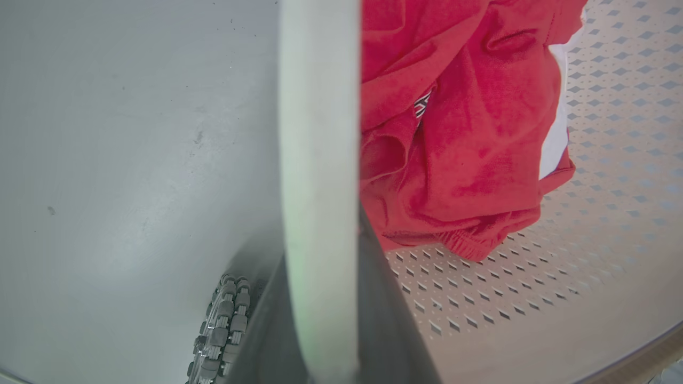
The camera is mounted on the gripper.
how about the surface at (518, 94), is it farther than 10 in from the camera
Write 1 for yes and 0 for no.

0

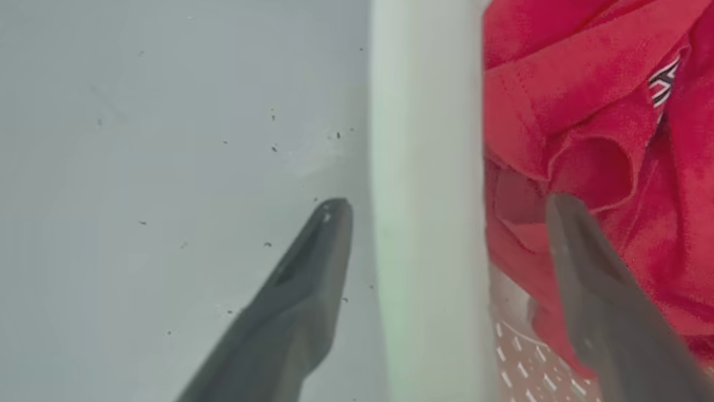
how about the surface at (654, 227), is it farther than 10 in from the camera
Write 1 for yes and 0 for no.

0

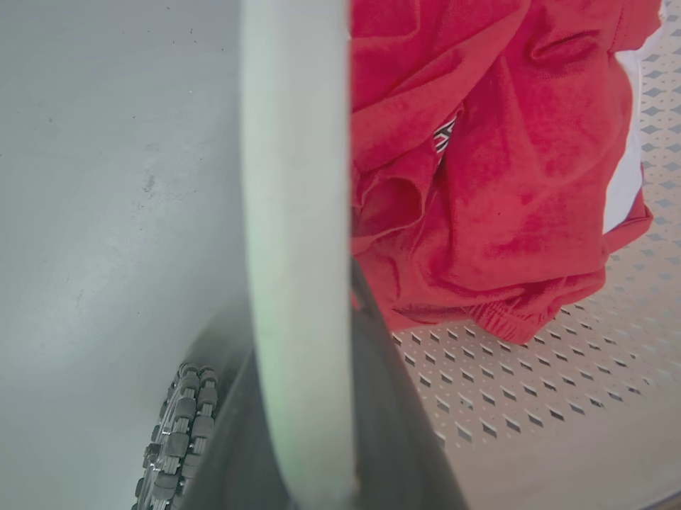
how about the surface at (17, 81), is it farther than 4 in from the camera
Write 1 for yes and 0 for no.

1

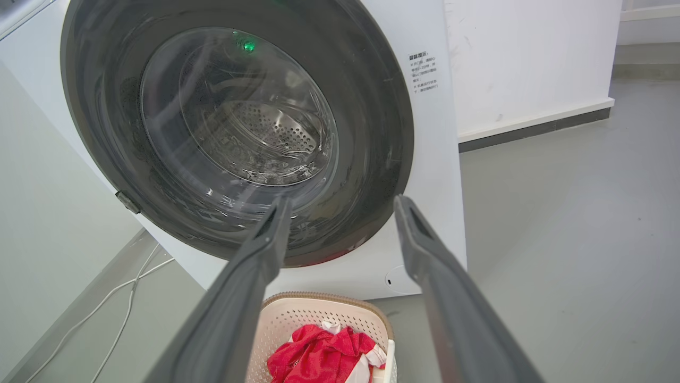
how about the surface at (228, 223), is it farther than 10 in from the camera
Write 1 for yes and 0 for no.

1

